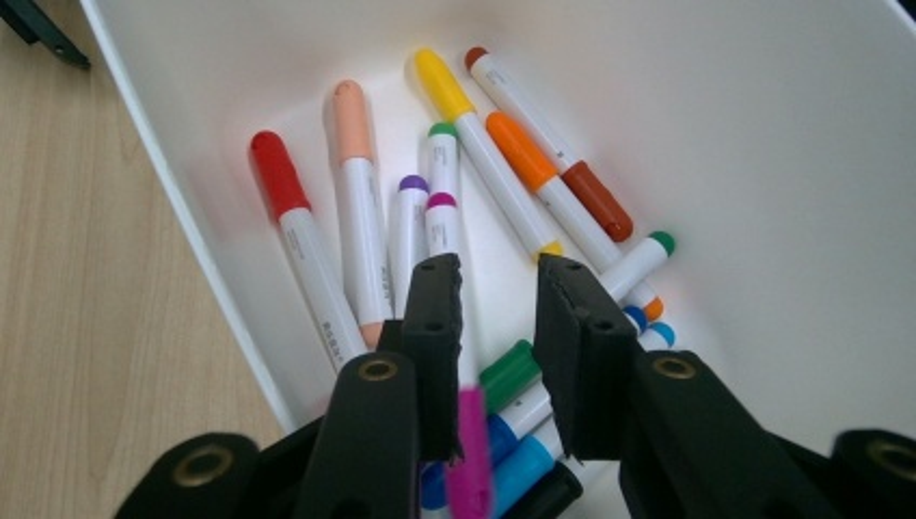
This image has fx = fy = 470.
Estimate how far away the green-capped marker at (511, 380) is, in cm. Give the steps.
True span ≈ 1.8 cm
Edge pixels: (495, 361), (521, 392)
Apparent span = √((521 − 495)² + (392 − 361)²) = 40 px
Distance = focal length × true span ÷ apparent span = 470 × 1.8 ÷ 40 = 21.1 cm
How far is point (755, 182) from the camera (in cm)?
18.6
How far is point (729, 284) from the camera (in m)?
0.22
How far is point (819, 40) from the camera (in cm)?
14.7
